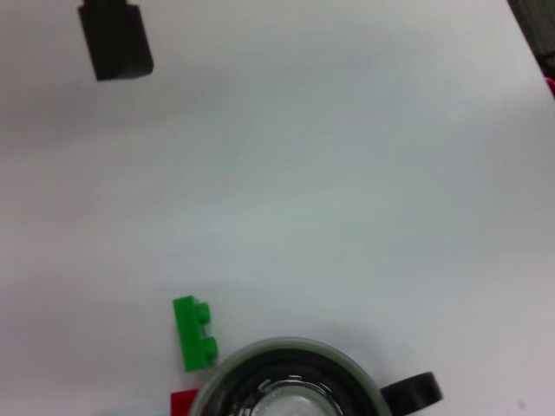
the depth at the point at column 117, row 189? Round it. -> Roughly 11 in.
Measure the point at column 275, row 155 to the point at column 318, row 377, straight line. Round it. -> Roughly 4 in.
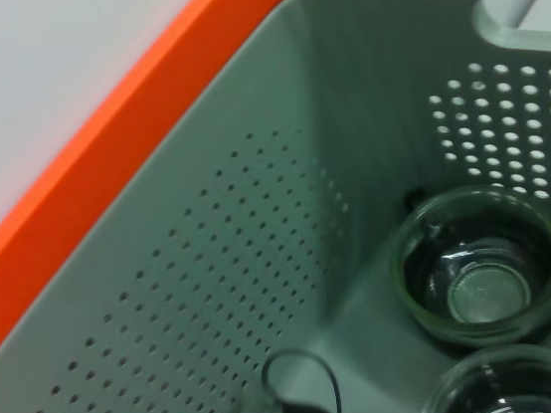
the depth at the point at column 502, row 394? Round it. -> Roughly 10 in.
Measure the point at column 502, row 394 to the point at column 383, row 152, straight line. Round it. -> Roughly 5 in.
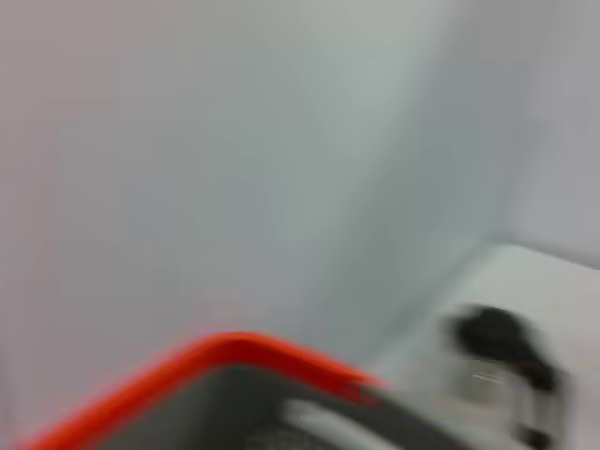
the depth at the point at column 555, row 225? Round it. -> Roughly 36 in.
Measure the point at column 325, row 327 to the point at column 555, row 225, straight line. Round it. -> Roughly 21 in.
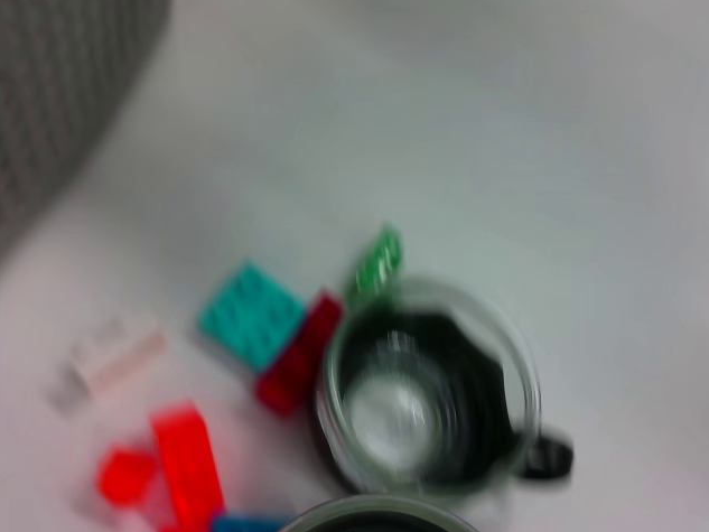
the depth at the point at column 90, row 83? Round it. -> Roughly 9 in.
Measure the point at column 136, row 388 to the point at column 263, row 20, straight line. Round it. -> Roughly 8 in.
